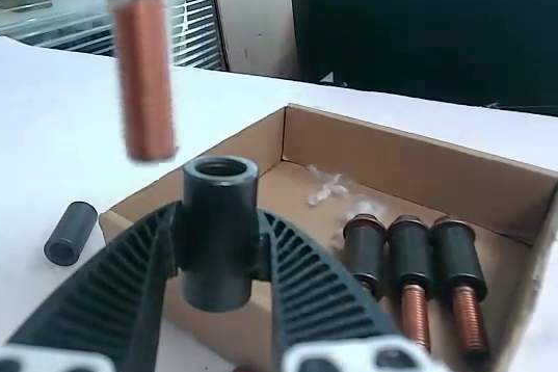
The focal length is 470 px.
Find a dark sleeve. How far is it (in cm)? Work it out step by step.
Pixel: (220, 193)
Endpoints: (218, 156), (218, 312)
Span in pixels = 312 - 156 = 156 px
Real span ≈ 4.3 cm
Depth = focal length · real span / span in pixels = 470 · 4.3 / 156 = 13.0 cm
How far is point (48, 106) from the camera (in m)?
0.458
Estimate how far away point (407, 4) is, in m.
0.667
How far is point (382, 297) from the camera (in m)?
0.203
